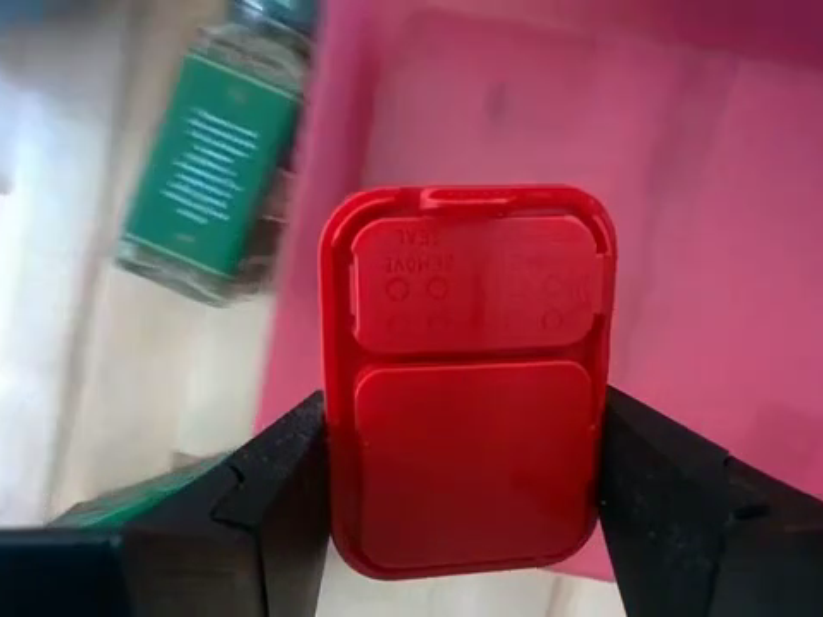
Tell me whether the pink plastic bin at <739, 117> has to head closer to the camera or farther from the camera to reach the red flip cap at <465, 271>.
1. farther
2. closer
2. closer
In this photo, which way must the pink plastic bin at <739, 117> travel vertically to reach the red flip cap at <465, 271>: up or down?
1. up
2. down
2. down
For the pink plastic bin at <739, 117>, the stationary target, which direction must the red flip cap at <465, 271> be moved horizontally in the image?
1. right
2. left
1. right
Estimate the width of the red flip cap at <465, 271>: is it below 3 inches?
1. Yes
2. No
1. Yes
